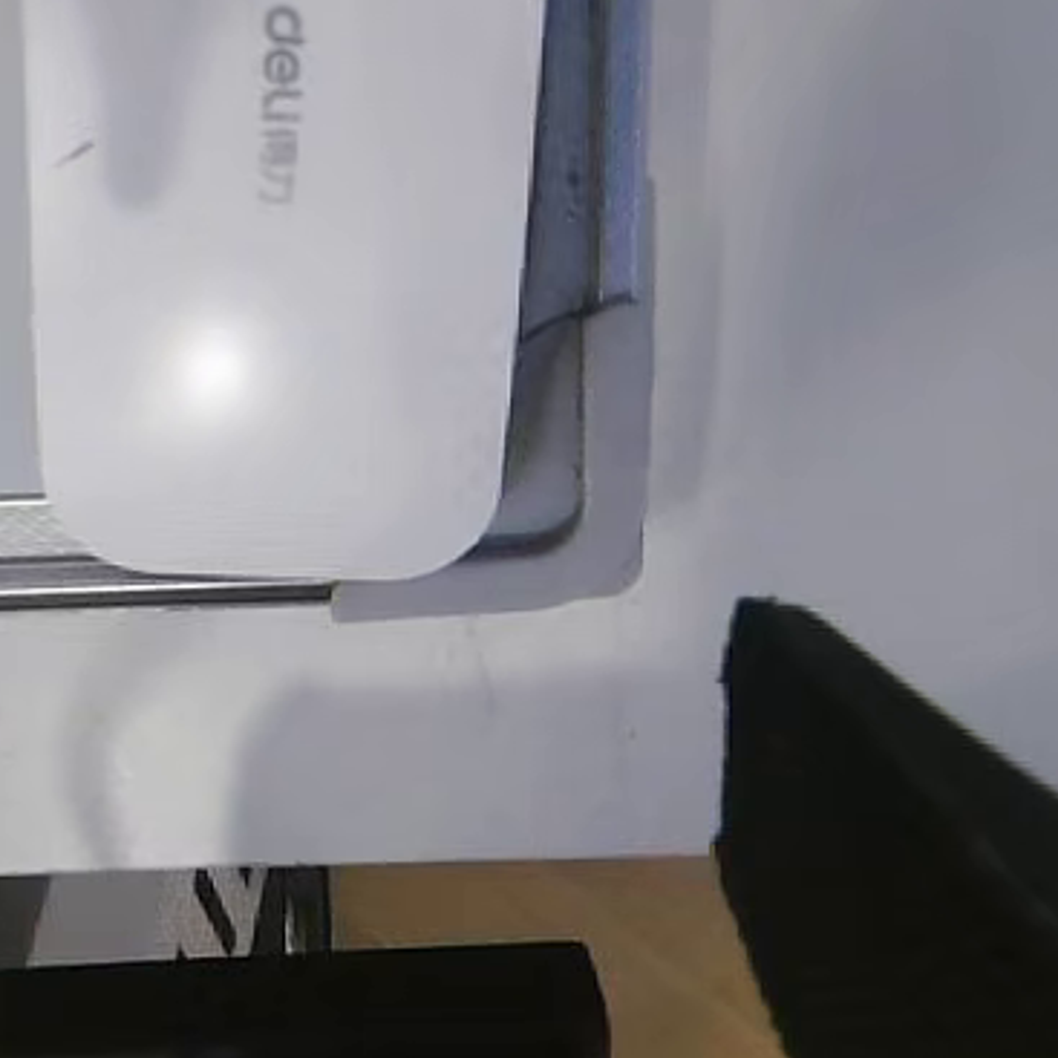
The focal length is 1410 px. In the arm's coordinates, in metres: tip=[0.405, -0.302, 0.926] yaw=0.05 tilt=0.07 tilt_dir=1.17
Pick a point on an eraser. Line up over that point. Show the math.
Eraser: pixel (286, 139)
Where the gripper would land: (307, 404)
Offset right in the picture ≈ -0.002 m
Offset up in the picture ≈ 0.035 m
Picture right, in the arm's axes = (cos(yaw), sin(yaw)) = (cos(0.05), sin(0.05)) = (0.999, 0.050)
Picture up, in the arm's axes = (-sin(yaw), cos(yaw)) = (-0.050, 0.999)
Move = offset right * picture right + offset up * picture up = -0.002 * (0.999, 0.050) + 0.035 * (-0.050, 0.999) = (-0.004, 0.035) m
Goal = tip + move = (0.405, -0.302) + (-0.004, 0.035) = (0.401, -0.267) m
Length of the move = sqrt((-0.004)^2 + 0.035^2) = 0.035 m
Lined up before the move (within 0.02 m)? 0.035 >= 0.02, so no
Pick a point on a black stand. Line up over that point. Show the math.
Black stand: pixel (286, 1030)
Where the gripper would land: (307, 404)
Offset right in the picture ≈ -0.003 m
Offset up in the picture ≈ -0.143 m
Picture right, in the arm's axes = (cos(yaw), sin(yaw)) = (cos(0.05), sin(0.05)) = (0.999, 0.050)
Picture up, in the arm's axes = (-sin(yaw), cos(yaw)) = (-0.050, 0.999)
Move = offset right * picture right + offset up * picture up = -0.003 * (0.999, 0.050) + (-0.143) * (-0.050, 0.999) = (0.004, -0.143) m
Goal = tip + move = (0.405, -0.302) + (0.004, -0.143) = (0.409, -0.445) m
Length of the move = sqrt(0.004^2 + (-0.143)^2) = 0.143 m
Lined up before the move (within 0.02 m)? 0.143 >= 0.02, so no
